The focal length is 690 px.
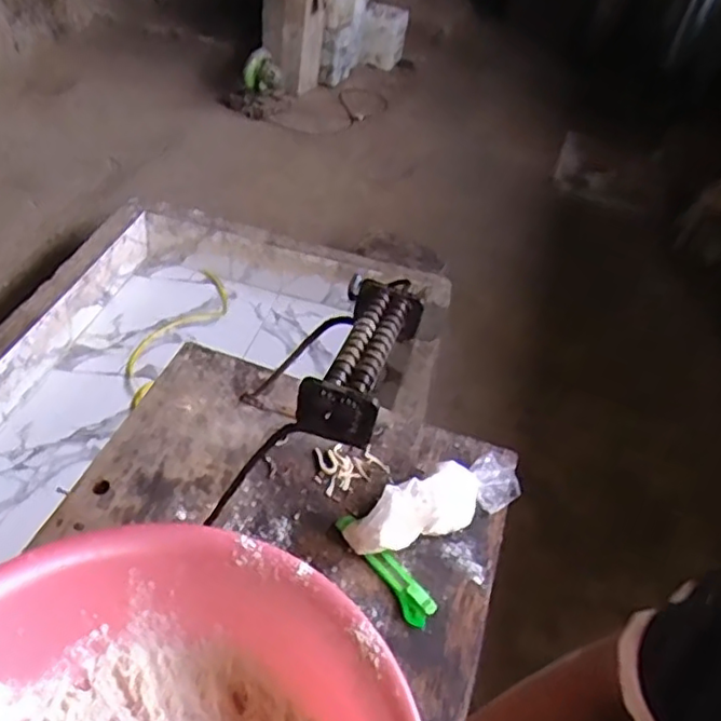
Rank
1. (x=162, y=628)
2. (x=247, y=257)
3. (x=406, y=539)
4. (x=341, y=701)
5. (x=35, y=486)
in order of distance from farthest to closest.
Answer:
(x=247, y=257), (x=35, y=486), (x=406, y=539), (x=162, y=628), (x=341, y=701)

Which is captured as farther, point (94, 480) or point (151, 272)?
point (151, 272)

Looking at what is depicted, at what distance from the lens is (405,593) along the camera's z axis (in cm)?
72.7

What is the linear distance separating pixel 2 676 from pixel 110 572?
0.115 metres

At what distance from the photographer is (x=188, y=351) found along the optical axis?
0.948 m

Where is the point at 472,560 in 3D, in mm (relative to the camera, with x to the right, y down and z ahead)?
(125, 223, 773)

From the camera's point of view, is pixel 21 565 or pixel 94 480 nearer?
pixel 21 565

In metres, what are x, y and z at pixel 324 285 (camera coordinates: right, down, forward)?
(-0.122, -0.253, 2.336)

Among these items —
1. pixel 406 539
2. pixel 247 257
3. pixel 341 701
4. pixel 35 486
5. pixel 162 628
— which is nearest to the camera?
pixel 341 701

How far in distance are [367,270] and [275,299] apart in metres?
0.346

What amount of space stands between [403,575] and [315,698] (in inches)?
6.87

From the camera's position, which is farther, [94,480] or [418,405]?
[418,405]

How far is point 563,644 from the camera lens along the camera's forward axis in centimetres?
128.6

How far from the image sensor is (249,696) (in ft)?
2.073

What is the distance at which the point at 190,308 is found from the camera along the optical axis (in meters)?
2.333

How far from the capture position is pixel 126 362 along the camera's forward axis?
6.851 ft

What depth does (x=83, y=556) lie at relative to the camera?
1.965 feet

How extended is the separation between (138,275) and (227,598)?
6.218 feet

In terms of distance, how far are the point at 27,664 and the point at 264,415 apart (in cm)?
38.9

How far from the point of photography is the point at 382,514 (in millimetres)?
706

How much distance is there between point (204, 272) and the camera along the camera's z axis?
7.898 ft

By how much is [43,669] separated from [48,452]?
4.222 feet

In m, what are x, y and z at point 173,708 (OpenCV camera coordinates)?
(-0.166, 0.308, 0.614)
